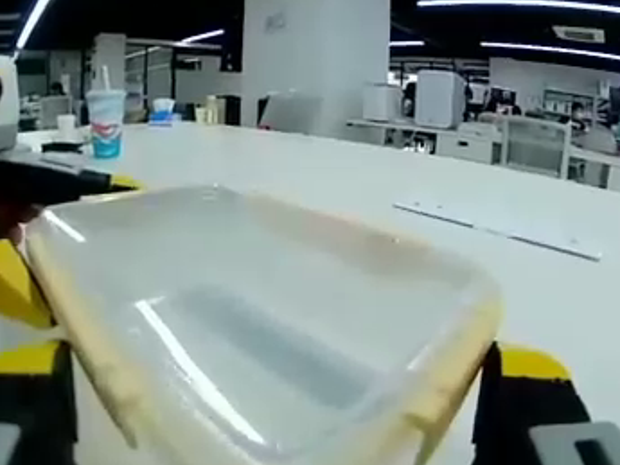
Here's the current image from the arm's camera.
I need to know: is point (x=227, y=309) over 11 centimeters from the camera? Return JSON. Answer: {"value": true}
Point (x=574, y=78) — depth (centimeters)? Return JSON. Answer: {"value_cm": 493.8}
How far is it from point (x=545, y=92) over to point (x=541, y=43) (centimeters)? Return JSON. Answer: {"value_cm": 84.4}
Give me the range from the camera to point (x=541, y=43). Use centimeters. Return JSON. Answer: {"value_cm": 483.7}
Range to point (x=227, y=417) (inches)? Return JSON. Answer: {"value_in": 6.0}
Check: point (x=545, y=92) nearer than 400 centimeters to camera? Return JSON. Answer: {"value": false}
